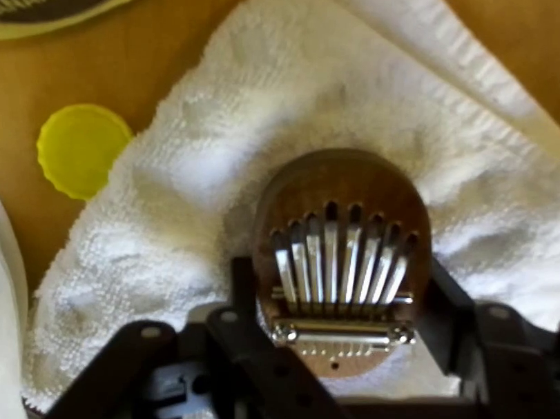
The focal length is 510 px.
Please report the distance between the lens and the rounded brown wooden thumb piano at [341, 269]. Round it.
Around 15 cm
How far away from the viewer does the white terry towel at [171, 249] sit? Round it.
Around 16 cm
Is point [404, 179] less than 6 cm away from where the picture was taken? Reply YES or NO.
NO
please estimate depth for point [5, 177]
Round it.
Around 17 cm
